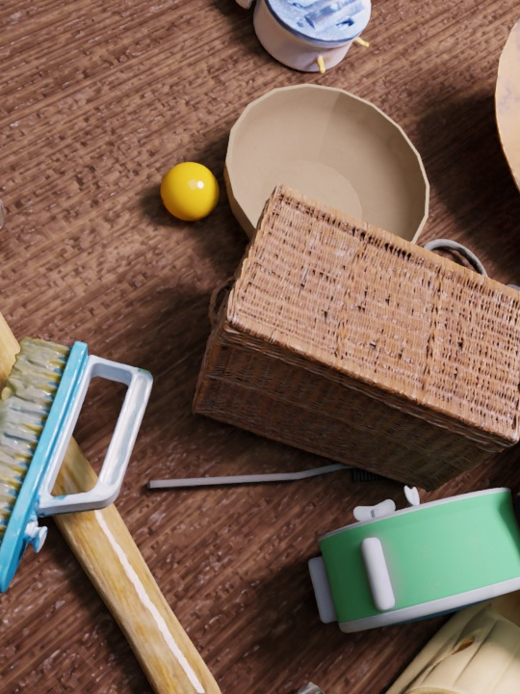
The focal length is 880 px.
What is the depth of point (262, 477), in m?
0.57
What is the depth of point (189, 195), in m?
0.59
